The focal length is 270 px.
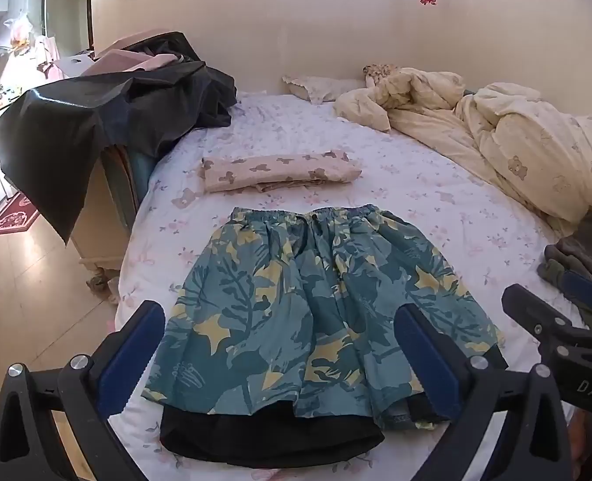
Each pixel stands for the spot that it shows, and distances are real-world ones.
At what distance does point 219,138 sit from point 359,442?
2.992 ft

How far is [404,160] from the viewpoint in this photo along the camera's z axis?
807mm

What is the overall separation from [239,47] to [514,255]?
1.804m

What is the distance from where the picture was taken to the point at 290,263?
14.69 inches

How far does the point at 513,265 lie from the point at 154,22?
6.907ft

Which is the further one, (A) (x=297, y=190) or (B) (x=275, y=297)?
(A) (x=297, y=190)

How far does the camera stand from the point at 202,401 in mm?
216

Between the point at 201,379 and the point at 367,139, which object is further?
the point at 367,139

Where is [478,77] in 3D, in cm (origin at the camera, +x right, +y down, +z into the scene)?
(125.4, -107.8, 130.0)

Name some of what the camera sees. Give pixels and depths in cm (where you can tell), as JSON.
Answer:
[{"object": "black cloth", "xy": [102, 112], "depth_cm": 42.9}, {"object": "rumpled cream duvet", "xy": [518, 139]}, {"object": "folded bear-print cloth", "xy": [277, 171], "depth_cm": 56.2}]

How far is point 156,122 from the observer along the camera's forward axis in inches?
23.22

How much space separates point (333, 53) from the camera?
61.10 inches

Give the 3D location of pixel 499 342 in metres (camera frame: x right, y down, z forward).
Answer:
(0.288, 0.142, 0.287)

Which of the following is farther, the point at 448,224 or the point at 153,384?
the point at 448,224

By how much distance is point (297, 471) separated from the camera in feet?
0.606

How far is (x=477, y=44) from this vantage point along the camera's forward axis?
116.7 cm

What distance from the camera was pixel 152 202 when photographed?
0.535m

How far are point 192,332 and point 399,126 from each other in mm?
1132
